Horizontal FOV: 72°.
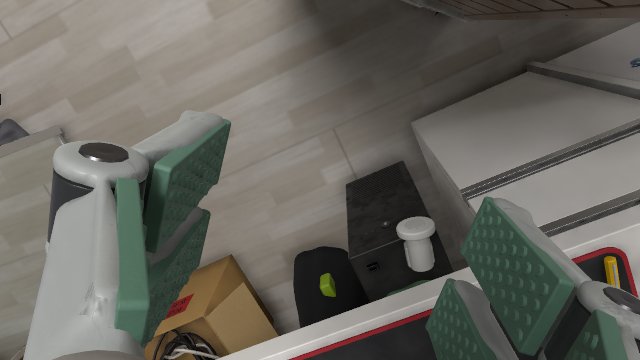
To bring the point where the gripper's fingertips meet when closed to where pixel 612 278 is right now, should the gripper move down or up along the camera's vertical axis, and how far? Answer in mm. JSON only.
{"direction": "down", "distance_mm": 79}

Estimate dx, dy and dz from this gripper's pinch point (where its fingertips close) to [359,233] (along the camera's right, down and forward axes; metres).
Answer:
(0.078, 0.092, 0.798)

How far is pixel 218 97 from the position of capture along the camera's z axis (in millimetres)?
1188

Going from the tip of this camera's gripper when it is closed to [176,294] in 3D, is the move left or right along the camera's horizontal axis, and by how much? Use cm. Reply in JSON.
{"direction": "left", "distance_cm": 4.5}

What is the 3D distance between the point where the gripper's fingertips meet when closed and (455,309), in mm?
40

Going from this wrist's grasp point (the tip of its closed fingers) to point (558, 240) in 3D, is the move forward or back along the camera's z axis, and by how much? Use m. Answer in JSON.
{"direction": "forward", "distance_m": 0.339}

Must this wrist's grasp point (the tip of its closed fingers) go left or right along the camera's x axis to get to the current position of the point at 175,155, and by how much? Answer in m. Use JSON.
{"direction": "left", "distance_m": 0.035}

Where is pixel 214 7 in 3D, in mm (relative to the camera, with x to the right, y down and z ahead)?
(-266, -435, 1112)

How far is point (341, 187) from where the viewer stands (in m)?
1.261

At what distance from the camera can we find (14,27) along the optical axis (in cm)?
114.7

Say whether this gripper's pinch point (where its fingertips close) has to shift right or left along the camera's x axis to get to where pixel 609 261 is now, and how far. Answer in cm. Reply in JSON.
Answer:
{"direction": "right", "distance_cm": 28.3}

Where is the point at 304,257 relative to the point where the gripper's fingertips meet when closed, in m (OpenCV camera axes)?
(-0.050, 0.209, 1.175)

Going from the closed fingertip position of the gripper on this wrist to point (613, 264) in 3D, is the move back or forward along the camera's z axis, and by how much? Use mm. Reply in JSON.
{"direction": "forward", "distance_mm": 308}

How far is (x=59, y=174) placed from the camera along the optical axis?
0.246 feet

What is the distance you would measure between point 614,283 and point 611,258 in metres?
0.027

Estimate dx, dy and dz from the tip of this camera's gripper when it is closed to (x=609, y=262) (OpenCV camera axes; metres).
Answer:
(0.283, 0.062, 0.310)

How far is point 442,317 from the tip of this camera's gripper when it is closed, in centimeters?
4.2

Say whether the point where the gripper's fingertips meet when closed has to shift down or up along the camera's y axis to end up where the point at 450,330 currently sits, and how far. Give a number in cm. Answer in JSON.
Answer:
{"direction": "down", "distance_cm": 2.4}
